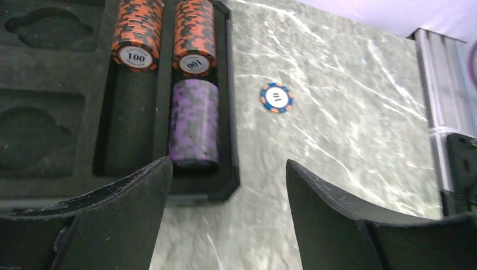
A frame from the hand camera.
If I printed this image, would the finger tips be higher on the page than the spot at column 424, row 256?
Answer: Yes.
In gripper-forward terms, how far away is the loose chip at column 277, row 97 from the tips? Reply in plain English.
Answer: It's 5.4 inches.
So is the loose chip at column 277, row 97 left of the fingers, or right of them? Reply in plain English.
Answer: I'm going with right.
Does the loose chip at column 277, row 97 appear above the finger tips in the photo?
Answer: Yes.
